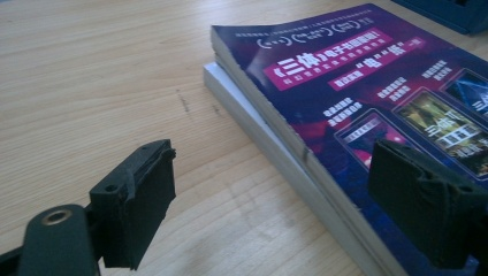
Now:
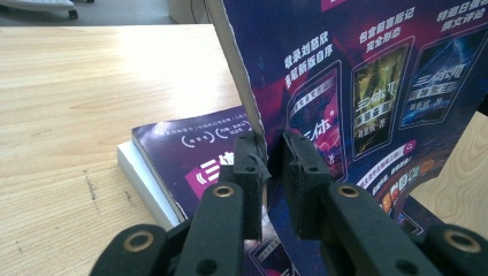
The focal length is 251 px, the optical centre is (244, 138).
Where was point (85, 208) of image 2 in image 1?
[181, 118]
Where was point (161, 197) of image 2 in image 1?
[247, 103]
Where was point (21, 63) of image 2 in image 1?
[119, 12]
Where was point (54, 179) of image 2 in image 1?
[155, 96]
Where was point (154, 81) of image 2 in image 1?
[230, 15]
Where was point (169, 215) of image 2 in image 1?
[256, 117]
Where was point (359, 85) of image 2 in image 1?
moved
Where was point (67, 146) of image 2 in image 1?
[161, 72]
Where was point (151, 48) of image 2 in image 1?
out of view
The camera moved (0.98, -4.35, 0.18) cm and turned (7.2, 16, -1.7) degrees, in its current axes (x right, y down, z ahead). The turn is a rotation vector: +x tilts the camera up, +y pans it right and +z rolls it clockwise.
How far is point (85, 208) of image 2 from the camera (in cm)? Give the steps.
Match in image 1: (181, 118)
Lens distortion: small
Without the rotation = (181, 118) rotated by (-7.2, -16, 1.7) degrees = (99, 146)
Disparity in y = 146 − 208 = -62 px
Pixels from centre = 146 − 138 = 8 px
Depth = (focal length × move down − pixels from centre × move ahead) / disparity = (251 × (-4.35) − 8 × 0.18) / (-62) = (-1091.85 − 1.44) / (-62) = -1093.29 / (-62) = 17.6 cm
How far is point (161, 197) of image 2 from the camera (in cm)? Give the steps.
Match in image 1: (247, 103)
Lens distortion: small
Without the rotation = (247, 103) rotated by (-7.2, -16, 1.7) degrees = (176, 133)
Disparity in y = 133 − 197 = -64 px
Pixels from centre = 133 − 138 = -5 px
Depth = (focal length × move down − pixels from centre × move ahead) / disparity = (251 × (-4.35) − (-5) × 0.18) / (-64) = (-1091.85 − (-0.9)) / (-64) = -1090.95 / (-64) = 17.0 cm
